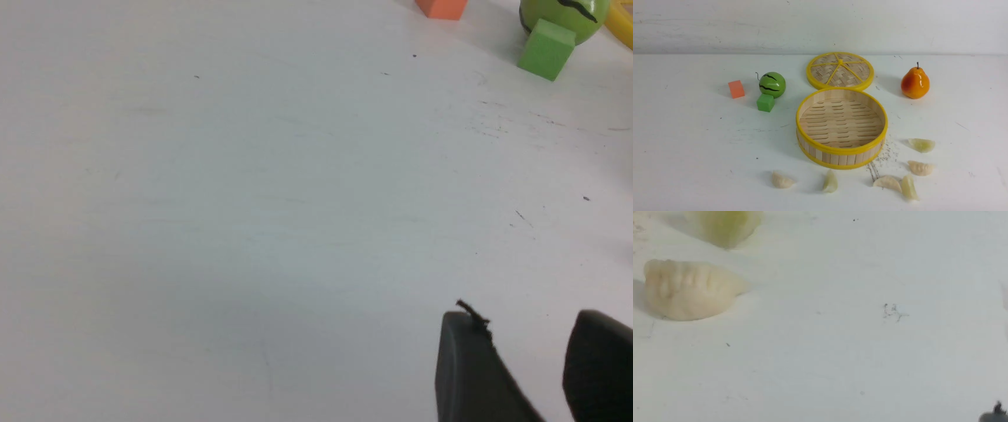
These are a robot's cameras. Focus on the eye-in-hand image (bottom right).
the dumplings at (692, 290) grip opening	3.2cm
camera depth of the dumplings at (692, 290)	30.4cm
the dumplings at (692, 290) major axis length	5.2cm
